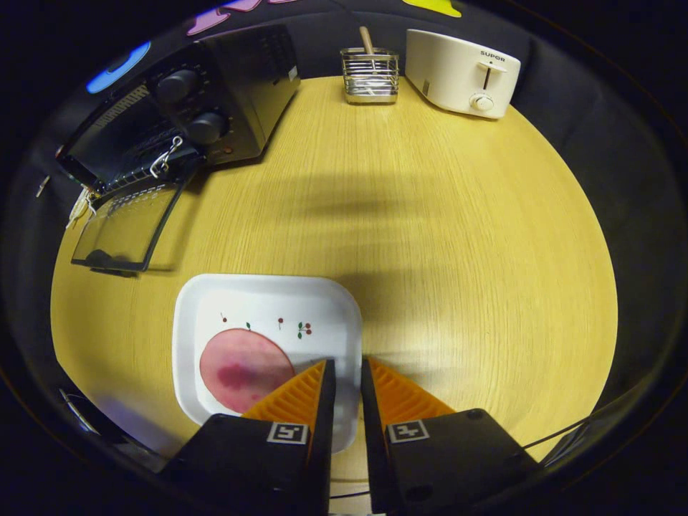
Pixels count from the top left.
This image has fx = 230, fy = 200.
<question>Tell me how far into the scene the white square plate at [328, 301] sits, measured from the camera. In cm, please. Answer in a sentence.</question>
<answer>The white square plate at [328, 301] sits about 16.9 centimeters away.</answer>
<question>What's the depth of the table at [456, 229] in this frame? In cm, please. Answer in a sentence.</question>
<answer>It's roughly 18.7 centimeters from the lens.</answer>
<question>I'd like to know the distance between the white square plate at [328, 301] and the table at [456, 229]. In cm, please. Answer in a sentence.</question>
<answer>I'd say 12.9 centimeters.</answer>
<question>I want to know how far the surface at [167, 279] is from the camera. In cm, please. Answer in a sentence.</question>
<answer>That's 19.7 centimeters.</answer>
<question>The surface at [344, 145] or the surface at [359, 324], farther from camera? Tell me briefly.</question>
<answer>The surface at [344, 145], I'd say.</answer>
